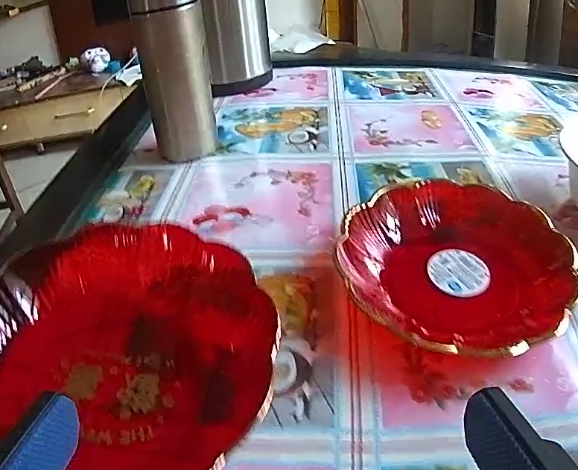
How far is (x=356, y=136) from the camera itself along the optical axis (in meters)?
0.491

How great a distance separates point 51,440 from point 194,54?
0.395 metres

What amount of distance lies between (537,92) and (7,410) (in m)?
0.744

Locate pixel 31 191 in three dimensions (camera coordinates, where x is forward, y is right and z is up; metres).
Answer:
(1.947, -1.228, 0.221)

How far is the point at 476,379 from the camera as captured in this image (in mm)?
242

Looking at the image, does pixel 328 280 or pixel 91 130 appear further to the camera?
pixel 91 130

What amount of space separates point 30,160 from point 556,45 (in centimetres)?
262.5

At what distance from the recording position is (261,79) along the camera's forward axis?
0.631 metres

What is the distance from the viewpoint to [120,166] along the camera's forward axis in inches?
18.66

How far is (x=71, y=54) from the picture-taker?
7.991 feet

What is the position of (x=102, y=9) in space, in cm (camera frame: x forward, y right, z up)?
(226.3, -105.7, 131.5)

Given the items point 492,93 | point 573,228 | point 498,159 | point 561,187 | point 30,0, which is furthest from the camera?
point 30,0

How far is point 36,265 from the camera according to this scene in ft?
0.932

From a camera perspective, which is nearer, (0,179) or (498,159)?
(498,159)

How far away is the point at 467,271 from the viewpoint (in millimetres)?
311

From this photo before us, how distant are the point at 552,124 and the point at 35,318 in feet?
1.974

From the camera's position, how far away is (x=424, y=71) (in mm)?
669

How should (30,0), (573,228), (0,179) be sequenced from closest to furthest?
1. (573,228)
2. (0,179)
3. (30,0)

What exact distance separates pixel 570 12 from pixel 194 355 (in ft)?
6.082

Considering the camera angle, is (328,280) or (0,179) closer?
(328,280)

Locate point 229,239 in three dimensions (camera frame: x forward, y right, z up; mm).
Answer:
(360, -47, -4)

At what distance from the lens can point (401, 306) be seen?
28.9 cm

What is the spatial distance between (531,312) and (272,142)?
0.325m
